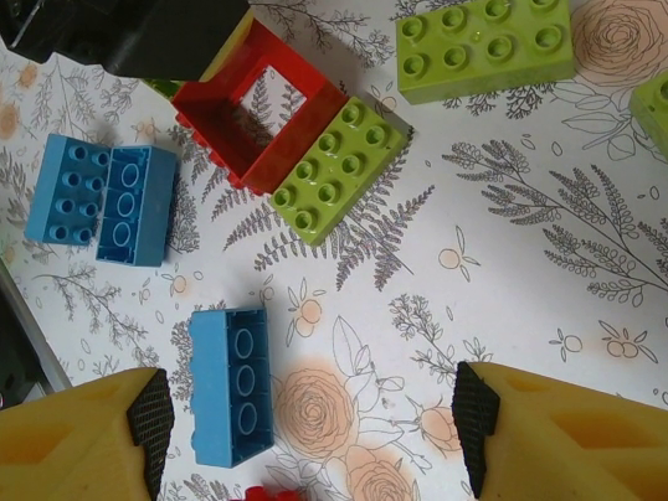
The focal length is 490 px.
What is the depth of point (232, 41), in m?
0.194
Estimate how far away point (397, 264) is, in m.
0.205
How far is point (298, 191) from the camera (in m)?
0.222
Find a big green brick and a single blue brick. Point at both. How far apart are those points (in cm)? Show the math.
Big green brick: pixel (483, 40), depth ≈ 18.2 cm
Single blue brick: pixel (231, 383), depth ≈ 20.8 cm
Gap in the image plane ≈ 17.1 cm
Depth gap = 20.8 - 18.2 = 2.6 cm
Total distance = √(gap in the image plane² + depth gap²) = √(17.1² + 2.6²) = 17.3 cm
